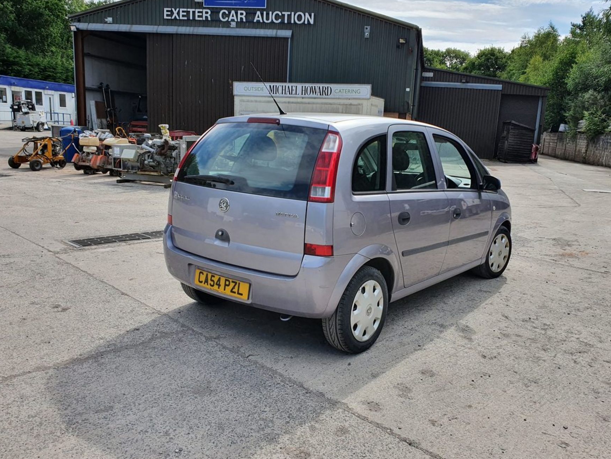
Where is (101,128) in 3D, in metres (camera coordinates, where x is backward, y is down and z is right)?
(-23.58, -4.77, -9.62)

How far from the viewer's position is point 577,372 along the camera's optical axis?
3326 mm

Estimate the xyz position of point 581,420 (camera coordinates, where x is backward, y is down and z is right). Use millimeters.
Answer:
(-2747, 1072, 1549)

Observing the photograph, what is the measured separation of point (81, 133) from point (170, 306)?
1312 centimetres

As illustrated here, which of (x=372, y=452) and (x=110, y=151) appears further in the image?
(x=110, y=151)

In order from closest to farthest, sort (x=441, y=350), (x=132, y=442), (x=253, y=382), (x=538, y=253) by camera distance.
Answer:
(x=132, y=442), (x=253, y=382), (x=441, y=350), (x=538, y=253)

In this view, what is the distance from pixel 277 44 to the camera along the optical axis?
20.8 meters

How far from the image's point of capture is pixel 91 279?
190 inches

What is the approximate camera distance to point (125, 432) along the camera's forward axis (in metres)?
2.51

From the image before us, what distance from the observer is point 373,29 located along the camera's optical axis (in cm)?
2001

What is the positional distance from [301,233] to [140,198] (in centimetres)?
776

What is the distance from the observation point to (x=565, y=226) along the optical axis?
344 inches

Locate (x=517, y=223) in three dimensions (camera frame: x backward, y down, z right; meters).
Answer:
(-9.13, -0.11, 3.96)

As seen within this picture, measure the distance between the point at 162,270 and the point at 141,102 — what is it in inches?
986

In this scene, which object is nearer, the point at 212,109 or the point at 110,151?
the point at 110,151

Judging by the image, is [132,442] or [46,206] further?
[46,206]

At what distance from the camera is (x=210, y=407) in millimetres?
2785

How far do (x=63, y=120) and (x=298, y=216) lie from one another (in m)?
41.4

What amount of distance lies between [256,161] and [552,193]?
12.5 metres

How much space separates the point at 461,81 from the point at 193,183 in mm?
26250

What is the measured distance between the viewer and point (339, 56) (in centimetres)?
2045

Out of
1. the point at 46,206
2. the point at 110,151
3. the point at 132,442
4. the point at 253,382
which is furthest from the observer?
the point at 110,151

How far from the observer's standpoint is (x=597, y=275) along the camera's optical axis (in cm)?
565
